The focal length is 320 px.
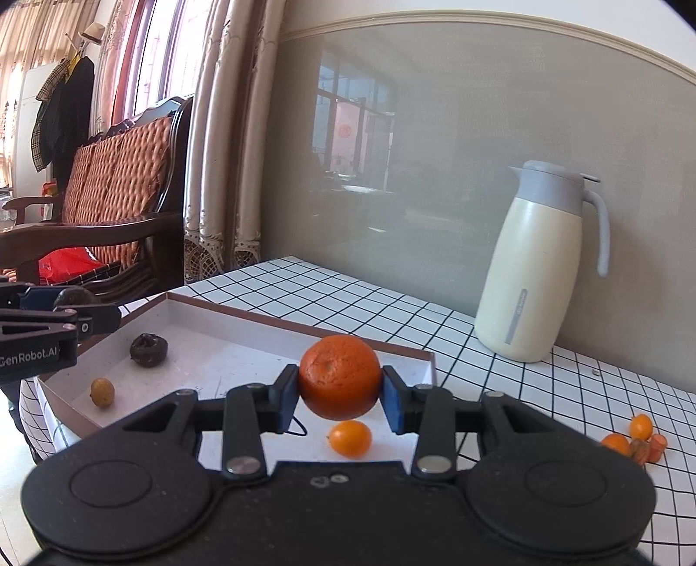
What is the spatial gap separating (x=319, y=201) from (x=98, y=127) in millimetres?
1742

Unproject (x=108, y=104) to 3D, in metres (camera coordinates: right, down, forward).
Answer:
(-1.370, -1.134, 1.285)

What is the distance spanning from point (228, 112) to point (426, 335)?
24.29 inches

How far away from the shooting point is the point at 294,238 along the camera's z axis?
2.466 feet

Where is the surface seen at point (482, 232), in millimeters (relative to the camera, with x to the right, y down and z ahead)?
(247, -112, 521)

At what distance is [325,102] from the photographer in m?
0.620

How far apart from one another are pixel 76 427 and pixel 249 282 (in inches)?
16.11

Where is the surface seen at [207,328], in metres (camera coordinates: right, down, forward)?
(-0.166, 0.040, 0.382)

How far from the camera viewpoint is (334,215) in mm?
679

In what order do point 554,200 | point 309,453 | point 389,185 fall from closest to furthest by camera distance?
1. point 309,453
2. point 554,200
3. point 389,185

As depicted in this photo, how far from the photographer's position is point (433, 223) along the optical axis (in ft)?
1.861

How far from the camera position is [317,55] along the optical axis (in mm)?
594

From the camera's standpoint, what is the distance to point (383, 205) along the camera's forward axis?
613 millimetres

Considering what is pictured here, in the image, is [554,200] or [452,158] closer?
[554,200]

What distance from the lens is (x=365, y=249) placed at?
2.156 ft

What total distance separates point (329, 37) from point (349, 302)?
601 mm

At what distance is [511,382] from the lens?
0.368m

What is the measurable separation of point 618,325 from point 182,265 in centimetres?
101.3

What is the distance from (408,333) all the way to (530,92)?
46.3 centimetres

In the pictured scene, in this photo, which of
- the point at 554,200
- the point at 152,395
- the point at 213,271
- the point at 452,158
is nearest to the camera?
the point at 152,395

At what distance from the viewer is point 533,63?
37.6 centimetres

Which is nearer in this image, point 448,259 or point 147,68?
point 448,259

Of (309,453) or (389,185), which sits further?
(389,185)
